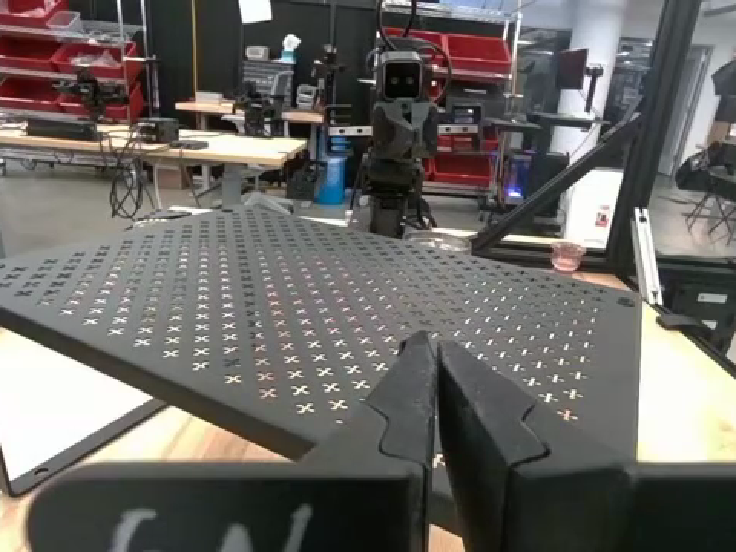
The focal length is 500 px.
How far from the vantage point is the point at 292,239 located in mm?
326

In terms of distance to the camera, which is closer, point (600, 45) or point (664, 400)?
point (664, 400)

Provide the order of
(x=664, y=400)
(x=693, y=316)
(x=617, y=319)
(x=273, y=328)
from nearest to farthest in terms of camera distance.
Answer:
(x=273, y=328) → (x=617, y=319) → (x=664, y=400) → (x=693, y=316)

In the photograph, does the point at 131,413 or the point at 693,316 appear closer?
the point at 131,413

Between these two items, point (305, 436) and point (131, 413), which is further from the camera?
point (131, 413)

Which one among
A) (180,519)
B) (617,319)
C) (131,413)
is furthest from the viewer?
(131,413)

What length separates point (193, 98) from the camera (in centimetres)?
434.3

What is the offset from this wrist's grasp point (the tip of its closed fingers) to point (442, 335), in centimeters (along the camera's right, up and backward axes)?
(1.8, -0.6, -11.2)

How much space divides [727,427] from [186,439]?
1.404 feet

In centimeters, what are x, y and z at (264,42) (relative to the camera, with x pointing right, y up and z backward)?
(-88.2, 200.1, -429.5)

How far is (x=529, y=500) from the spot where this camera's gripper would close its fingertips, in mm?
54

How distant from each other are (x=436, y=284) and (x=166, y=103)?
4.660m

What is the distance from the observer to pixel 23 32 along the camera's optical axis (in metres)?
3.921

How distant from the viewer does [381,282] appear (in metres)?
0.273

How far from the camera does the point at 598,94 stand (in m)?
4.099

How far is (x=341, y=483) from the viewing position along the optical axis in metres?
0.035

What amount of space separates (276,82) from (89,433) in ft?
14.093

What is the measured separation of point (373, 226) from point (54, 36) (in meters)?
4.386

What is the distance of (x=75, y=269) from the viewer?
0.848 feet

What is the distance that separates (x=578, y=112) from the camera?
4242 mm

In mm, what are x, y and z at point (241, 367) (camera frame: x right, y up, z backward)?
(-47, -34, -189)

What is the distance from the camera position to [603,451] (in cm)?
6.0

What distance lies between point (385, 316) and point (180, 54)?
465.6cm

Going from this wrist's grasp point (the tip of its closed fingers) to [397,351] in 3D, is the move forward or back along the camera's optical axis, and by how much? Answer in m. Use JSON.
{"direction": "forward", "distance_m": 0.098}

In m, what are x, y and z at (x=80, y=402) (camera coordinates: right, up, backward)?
(-0.213, -0.094, -0.374)

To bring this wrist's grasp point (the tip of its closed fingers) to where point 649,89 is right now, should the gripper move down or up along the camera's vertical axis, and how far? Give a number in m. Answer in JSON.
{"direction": "up", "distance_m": 0.292}

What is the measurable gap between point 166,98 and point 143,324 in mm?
4675
